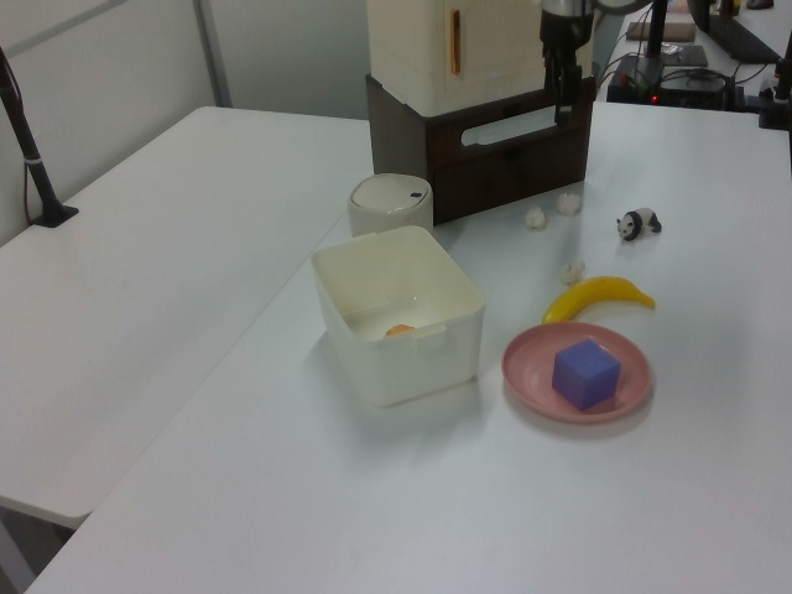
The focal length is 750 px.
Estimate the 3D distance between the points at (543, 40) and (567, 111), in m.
0.11
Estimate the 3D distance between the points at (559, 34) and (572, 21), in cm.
2.5
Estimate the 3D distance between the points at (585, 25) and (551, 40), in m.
0.05
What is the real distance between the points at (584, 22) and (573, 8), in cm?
3.8
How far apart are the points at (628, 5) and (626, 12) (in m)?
0.02
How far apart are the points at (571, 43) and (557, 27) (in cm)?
3.2
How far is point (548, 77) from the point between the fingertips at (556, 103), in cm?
4.8
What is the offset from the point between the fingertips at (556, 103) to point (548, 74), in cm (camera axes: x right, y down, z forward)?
-1.0, -4.8, 1.0
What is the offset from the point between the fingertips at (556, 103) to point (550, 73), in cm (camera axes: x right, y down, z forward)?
-0.8, -5.0, 0.9
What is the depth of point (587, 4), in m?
1.04
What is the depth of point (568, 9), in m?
1.04
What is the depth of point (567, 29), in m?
1.07
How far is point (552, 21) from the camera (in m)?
1.07
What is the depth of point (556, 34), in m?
1.08
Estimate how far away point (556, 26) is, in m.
1.07
